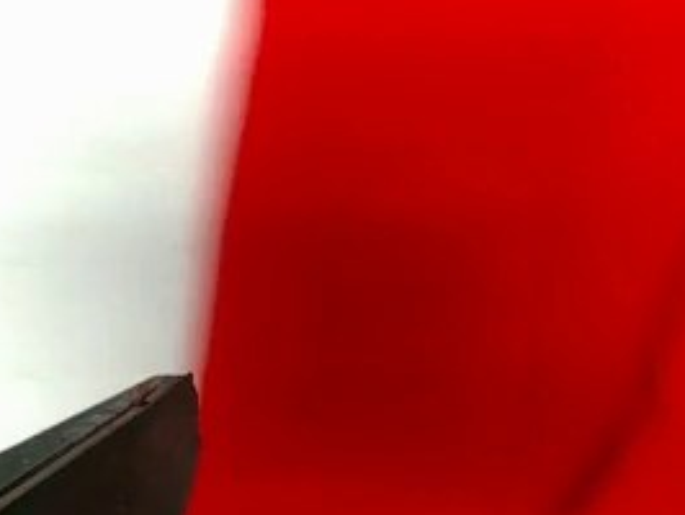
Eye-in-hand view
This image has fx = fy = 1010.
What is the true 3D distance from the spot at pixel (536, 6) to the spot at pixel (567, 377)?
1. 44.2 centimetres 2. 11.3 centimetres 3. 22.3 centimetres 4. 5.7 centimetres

2.

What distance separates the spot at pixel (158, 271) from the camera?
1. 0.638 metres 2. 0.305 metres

2.

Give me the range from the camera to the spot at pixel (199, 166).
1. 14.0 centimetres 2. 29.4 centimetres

2.

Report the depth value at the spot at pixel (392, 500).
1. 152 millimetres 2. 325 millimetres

2.

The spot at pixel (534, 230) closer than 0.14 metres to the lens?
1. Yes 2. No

2.

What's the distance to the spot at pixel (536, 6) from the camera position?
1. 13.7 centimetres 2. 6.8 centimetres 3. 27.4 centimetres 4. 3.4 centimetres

3.

